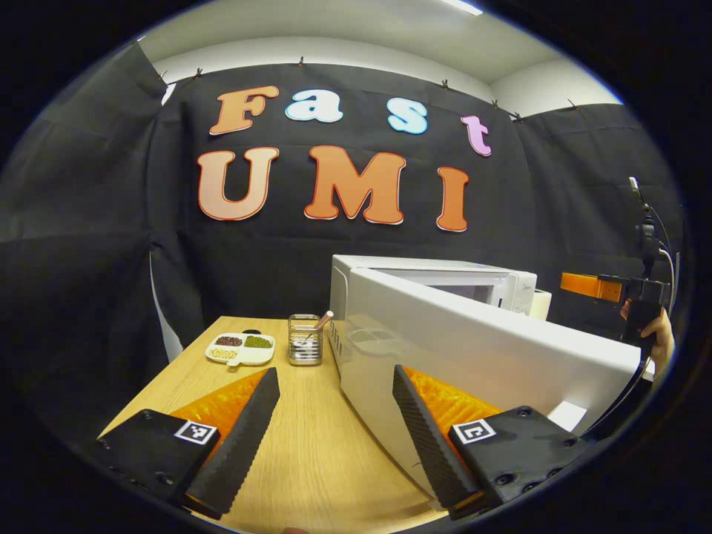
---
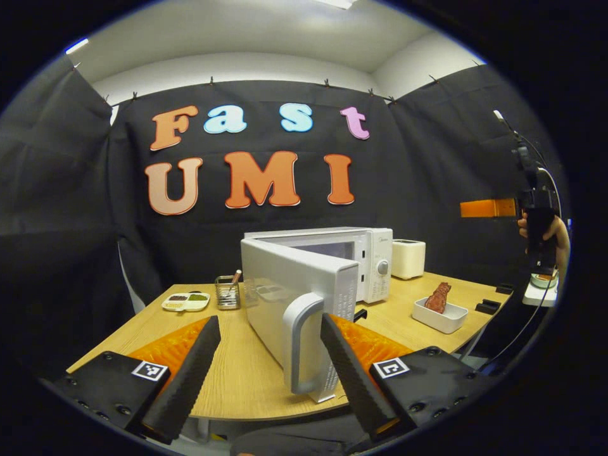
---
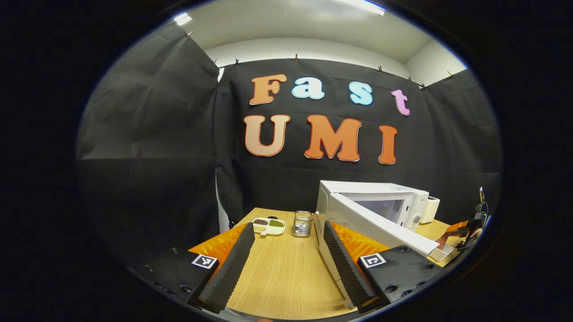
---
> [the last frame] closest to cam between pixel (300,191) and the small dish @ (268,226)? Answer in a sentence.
The closer one is the small dish @ (268,226).
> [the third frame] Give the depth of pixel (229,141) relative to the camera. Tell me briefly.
97.8 cm or so.
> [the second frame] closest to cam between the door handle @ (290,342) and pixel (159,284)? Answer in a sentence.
The door handle @ (290,342) is in front.
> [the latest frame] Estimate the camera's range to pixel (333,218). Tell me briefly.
Close to 35.8 cm.
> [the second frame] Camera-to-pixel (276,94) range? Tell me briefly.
Roughly 101.3 cm from the viewpoint.
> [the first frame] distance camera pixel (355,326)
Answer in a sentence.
I'd estimate 35.0 cm.
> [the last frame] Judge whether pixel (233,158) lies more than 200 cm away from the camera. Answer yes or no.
no
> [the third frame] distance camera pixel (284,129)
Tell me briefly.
Around 92.5 cm.
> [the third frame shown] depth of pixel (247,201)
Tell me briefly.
103.5 cm.
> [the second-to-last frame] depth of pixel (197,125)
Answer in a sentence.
I'd estimate 87.8 cm.
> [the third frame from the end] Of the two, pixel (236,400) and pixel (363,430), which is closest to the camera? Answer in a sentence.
Pixel (236,400) sits closer.
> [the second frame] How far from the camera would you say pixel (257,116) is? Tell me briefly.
Roughly 97.6 cm.
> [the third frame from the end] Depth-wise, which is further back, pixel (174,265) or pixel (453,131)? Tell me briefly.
Looks like pixel (453,131).
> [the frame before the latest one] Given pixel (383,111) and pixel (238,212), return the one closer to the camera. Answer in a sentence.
Pixel (238,212) is closer to the camera.
